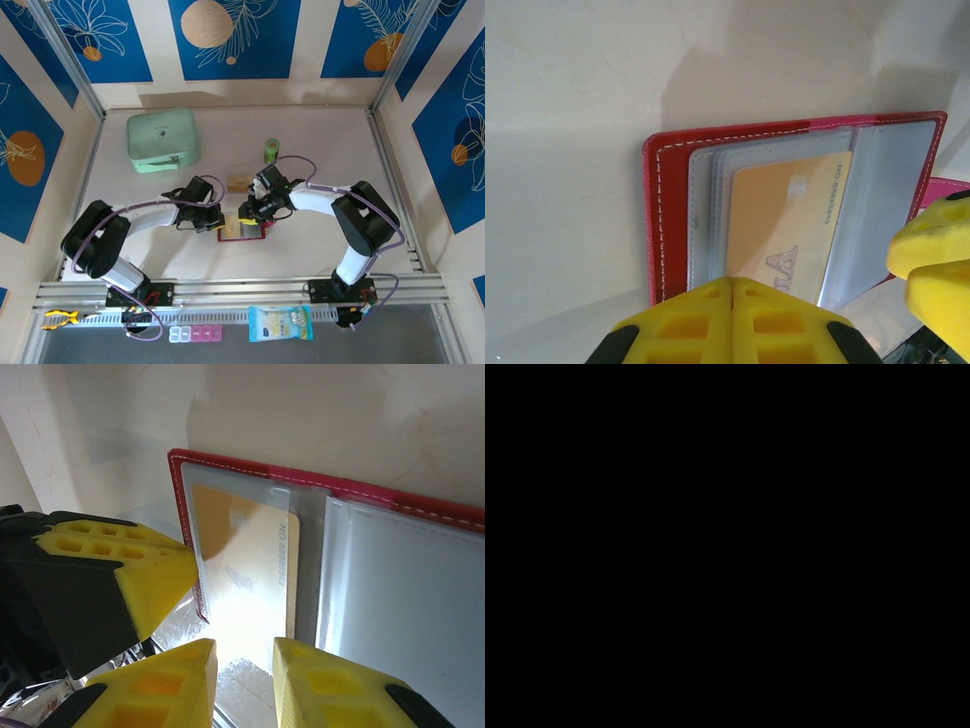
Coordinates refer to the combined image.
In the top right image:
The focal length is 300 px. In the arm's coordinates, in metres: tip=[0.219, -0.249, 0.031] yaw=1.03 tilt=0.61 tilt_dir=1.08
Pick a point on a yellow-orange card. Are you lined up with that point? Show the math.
Yellow-orange card: at (788, 220)
Where the gripper would land if lowered vertically: (718, 276)
Offset right in the image ≈ 0.031 m
Offset up in the image ≈ 0.010 m
Image right, in the arm's axes = (cos(yaw), sin(yaw)) = (cos(1.03), sin(1.03)) = (0.515, 0.857)
Image up, in the arm's axes = (-sin(yaw), cos(yaw)) = (-0.857, 0.515)
Move = offset right · image right + offset up · image up = 0.031 · (0.515, 0.857) + 0.010 · (-0.857, 0.515) = (0.007, 0.032) m
Target = tip + move = (0.219, -0.249) + (0.007, 0.032) = (0.226, -0.217) m
Distance to move = √(0.007² + 0.032²) = 0.033 m
Lined up (within 0.02 m)? 0.033 ≥ 0.02, so no
